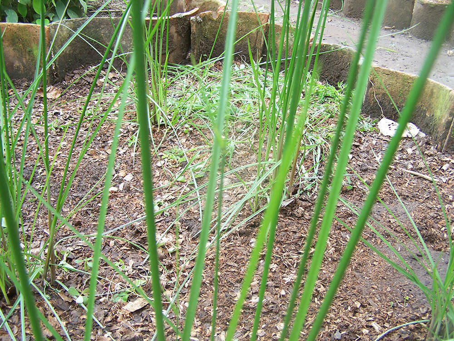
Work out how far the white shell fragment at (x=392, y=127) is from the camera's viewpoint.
around 1.40 meters
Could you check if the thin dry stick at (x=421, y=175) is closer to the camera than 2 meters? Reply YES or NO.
YES
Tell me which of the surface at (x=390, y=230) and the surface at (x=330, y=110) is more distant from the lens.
the surface at (x=330, y=110)
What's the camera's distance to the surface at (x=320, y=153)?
around 1.27 meters
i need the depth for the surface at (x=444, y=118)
around 1.33 meters
